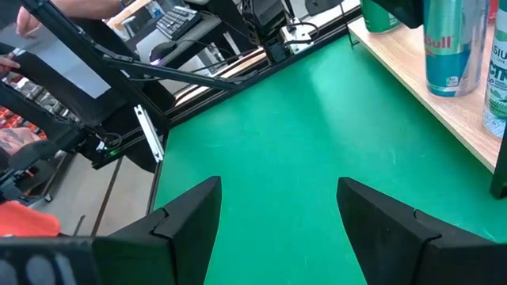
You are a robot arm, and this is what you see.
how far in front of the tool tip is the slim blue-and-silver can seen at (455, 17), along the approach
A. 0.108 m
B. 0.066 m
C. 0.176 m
C
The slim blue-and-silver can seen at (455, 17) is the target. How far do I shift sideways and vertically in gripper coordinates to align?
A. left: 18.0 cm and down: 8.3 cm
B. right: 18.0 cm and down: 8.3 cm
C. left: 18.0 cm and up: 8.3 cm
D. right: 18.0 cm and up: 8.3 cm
D
